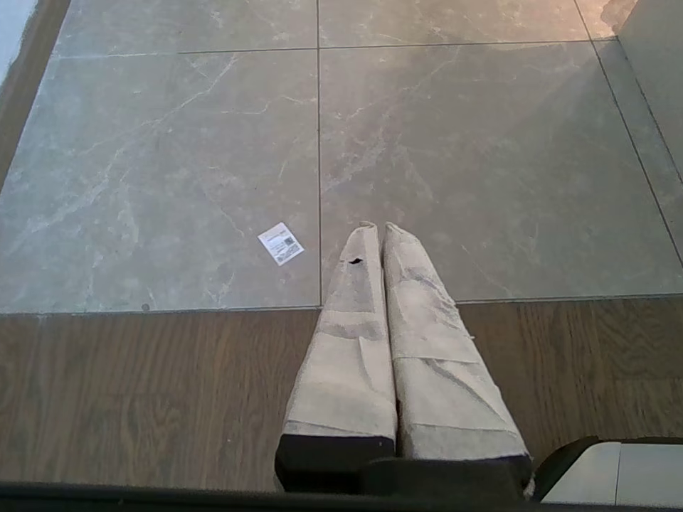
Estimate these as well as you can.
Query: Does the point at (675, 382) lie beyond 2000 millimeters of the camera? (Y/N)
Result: N
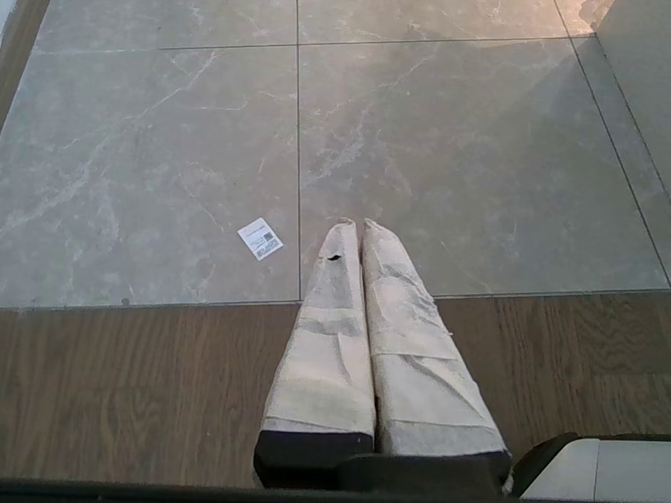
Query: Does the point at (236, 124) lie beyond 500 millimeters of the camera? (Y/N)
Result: Y
